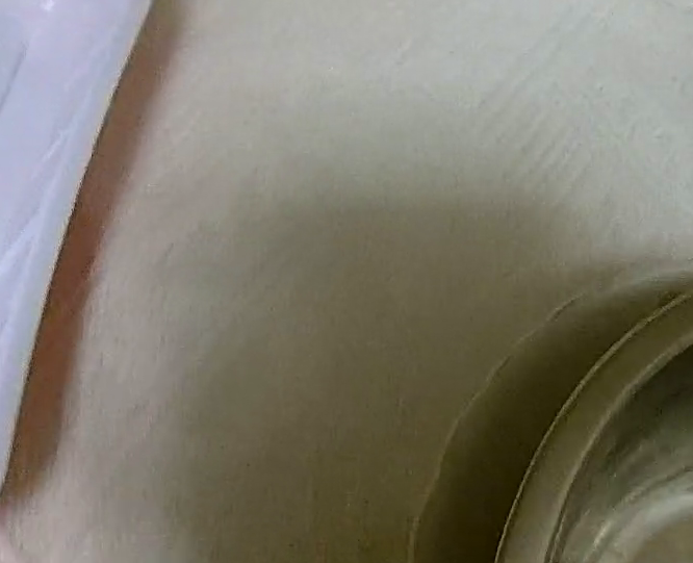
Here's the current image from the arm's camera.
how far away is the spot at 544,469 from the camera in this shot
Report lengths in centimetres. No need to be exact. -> 11
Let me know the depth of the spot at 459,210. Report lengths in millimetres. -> 211
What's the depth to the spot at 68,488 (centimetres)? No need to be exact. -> 16
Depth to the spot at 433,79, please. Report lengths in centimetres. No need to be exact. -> 23
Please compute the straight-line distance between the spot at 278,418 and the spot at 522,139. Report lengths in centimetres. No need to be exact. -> 11
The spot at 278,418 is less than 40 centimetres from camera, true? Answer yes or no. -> Yes.
